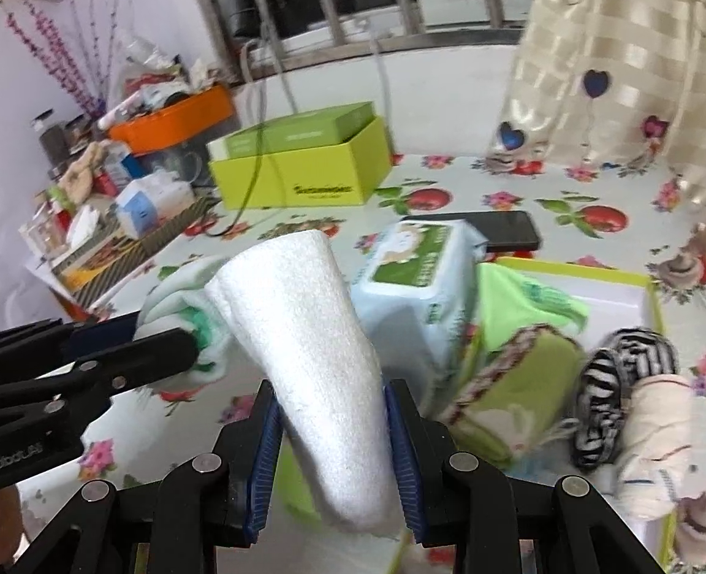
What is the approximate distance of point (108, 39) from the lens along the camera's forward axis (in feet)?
2.18

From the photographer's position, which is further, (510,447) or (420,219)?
(420,219)

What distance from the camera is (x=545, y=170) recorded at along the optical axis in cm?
52.0

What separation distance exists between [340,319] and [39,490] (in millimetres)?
388

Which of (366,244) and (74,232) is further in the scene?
(74,232)

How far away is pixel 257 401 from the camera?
0.336ft

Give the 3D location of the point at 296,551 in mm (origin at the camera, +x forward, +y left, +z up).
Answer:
(195, 33, -168)

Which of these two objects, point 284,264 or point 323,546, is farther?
point 323,546

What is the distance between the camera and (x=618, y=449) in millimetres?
165

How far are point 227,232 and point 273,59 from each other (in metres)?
0.38

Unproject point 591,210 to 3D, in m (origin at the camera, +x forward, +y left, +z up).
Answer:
(0.416, -0.312, 0.100)

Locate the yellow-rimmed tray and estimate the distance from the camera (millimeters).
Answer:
(653,298), 245 millimeters

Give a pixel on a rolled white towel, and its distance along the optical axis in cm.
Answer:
[306,341], 10.9 cm

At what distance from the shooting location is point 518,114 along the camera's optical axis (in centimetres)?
48.4

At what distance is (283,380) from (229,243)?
1.539 feet

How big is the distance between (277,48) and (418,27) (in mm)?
289

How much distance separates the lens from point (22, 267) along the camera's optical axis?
856 millimetres

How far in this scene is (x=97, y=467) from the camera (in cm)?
26.2

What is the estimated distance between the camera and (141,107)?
2.089 feet
